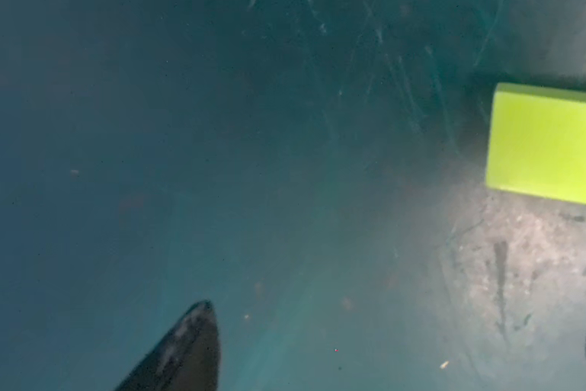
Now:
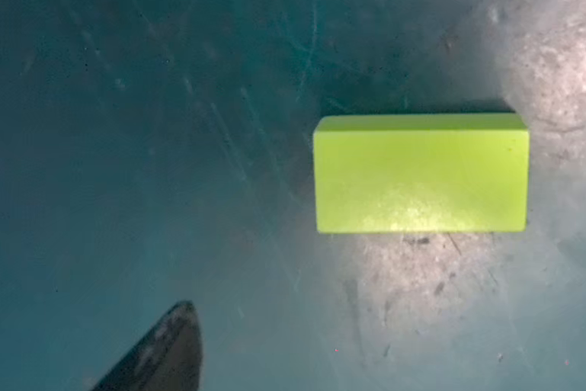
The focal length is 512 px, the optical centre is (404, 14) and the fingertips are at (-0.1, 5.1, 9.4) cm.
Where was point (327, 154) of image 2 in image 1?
[502, 114]
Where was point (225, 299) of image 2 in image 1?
[382, 239]
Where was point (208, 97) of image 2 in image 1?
[396, 50]
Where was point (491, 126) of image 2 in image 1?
out of view
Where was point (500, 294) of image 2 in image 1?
out of view
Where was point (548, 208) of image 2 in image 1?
out of view
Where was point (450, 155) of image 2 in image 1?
out of view
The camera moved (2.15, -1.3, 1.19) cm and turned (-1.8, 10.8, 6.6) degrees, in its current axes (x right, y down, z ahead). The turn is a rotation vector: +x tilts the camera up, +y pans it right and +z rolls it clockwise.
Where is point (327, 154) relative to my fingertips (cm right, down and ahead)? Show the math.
Same point in image 1: (502, 114)
Lens distortion: small
With the camera's turn undone = (502, 114) rotated by (1.8, -10.8, -6.6) degrees = (414, 89)
Parallax in x = 414 - 327 = 87 px
Pixels from centre = 414 - 404 = 10 px
Depth = (focal length * move right - pixels from centre * move ahead) / parallax = (512 * 2.15 - 10 * 1.19) / 87 = (1100.8 - 11.9) / 87 = 1088.9 / 87 = 12.5 cm
Right of the camera: about -1.9 cm
Down from the camera: about 3.2 cm
From the fingertips = (right, down, depth) - fingertips = (-1.9, 3.2, 12.5) - (-0.1, 5.1, 9.4) = (-1.8, -1.9, 3.1) cm
If I closed now, would that point be between the fingertips? no
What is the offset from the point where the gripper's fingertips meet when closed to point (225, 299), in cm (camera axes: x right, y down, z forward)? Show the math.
Same point in image 1: (382, 239)
Lens distortion: small
With the camera's turn undone = (382, 239) rotated by (1.8, -10.8, -6.6) degrees = (310, 231)
Parallax in x = 310 - 225 = 85 px
Pixels from centre = 310 - 404 = -94 px
Depth = (focal length * move right - pixels from centre * move ahead) / parallax = (512 * 2.15 - (-94) * 1.19) / 85 = (1100.8 - (-111.86)) / 85 = 1212.66 / 85 = 14.3 cm
Right of the camera: about -5.0 cm
Down from the camera: about 7.4 cm
From the fingertips = (right, down, depth) - fingertips = (-5.0, 7.4, 14.3) - (-0.1, 5.1, 9.4) = (-4.9, 2.3, 4.9) cm
If I closed now, would that point be between the fingertips? no
